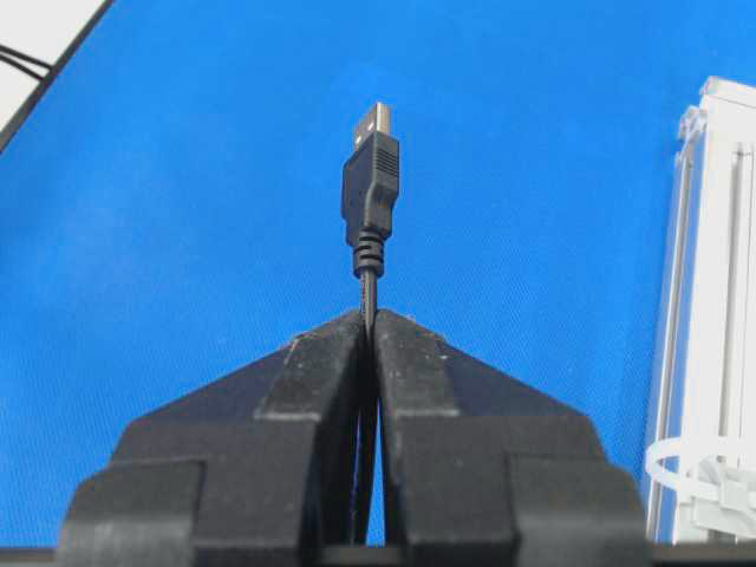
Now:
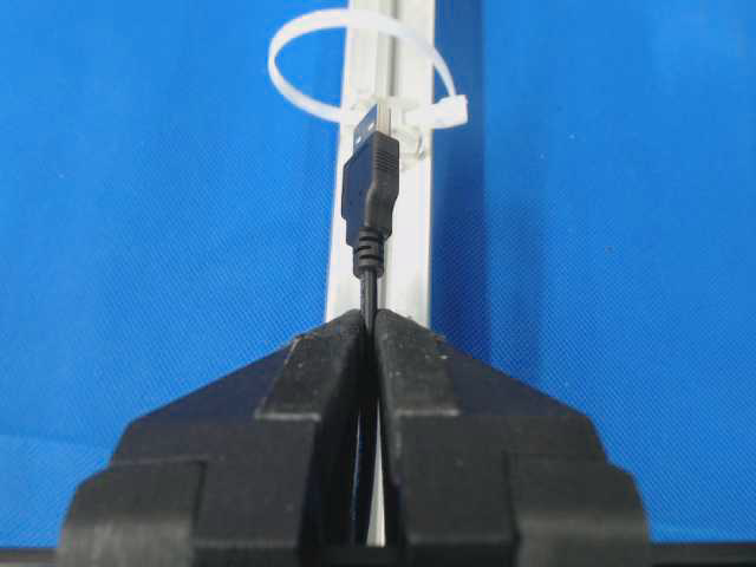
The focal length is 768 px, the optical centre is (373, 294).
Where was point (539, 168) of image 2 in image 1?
out of view
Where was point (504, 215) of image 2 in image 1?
out of view
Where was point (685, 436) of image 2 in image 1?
out of view
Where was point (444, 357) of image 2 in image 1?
on the gripper
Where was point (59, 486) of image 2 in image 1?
out of view
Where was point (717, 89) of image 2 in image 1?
out of view
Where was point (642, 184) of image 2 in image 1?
out of view
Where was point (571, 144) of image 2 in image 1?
out of view
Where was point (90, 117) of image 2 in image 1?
hidden
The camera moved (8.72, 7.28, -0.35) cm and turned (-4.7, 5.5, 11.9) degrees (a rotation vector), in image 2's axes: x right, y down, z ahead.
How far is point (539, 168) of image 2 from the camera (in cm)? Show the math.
Match in image 1: out of view, so can't triangulate
Estimated depth ≈ 27.2 cm
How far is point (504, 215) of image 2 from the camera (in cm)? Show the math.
Match in image 1: out of view, so can't triangulate
Estimated depth ≈ 26.3 cm
